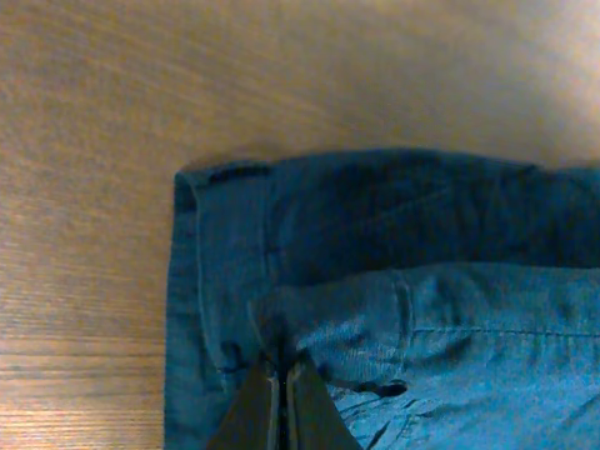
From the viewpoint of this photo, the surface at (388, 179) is 11.6 inches away.
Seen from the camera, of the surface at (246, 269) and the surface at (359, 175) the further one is the surface at (359, 175).
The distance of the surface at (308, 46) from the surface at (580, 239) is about 12.4 inches.
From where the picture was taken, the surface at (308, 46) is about 10.5 inches away.
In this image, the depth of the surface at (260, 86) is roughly 9.9 inches.
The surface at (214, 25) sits 9.4 inches from the camera.
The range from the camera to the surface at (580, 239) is 15.3 inches.
